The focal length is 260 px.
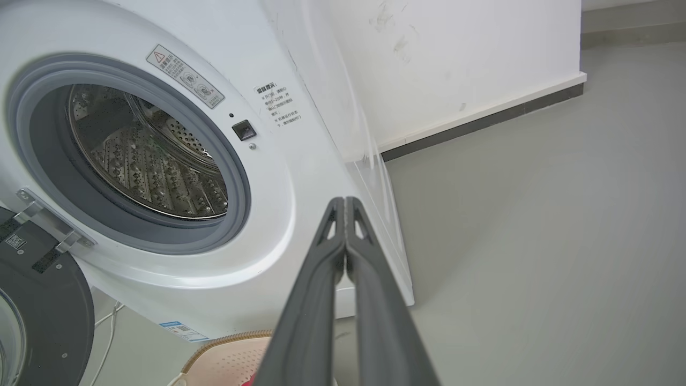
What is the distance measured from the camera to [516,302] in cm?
48.6

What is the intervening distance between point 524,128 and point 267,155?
0.854 m

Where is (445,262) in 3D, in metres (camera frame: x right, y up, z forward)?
(0.244, -0.170, 0.616)

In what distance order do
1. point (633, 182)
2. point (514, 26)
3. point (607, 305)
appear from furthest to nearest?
point (514, 26)
point (633, 182)
point (607, 305)

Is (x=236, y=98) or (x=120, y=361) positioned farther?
(x=120, y=361)

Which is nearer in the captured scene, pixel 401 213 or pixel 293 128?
pixel 293 128

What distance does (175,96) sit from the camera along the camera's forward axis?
1.007ft

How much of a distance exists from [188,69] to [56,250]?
0.427m

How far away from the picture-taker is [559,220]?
1.862 feet

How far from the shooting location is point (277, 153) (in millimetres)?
342

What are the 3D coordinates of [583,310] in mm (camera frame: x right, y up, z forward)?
(408, -204, 427)

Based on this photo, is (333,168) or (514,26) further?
(514,26)

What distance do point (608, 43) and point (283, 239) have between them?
1.433 metres

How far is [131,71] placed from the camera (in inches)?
11.35

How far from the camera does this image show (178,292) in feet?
1.759

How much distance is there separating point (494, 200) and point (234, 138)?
2.115 feet

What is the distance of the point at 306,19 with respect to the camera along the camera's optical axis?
16.09 inches

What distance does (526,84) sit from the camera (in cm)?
83.4

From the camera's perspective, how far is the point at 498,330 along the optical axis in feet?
1.528

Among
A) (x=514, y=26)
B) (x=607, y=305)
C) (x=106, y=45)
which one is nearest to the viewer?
(x=106, y=45)

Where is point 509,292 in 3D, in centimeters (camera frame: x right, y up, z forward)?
(32.6, -20.0, 50.5)

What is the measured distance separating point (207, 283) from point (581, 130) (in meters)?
1.035

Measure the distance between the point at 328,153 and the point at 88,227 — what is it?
0.468 m
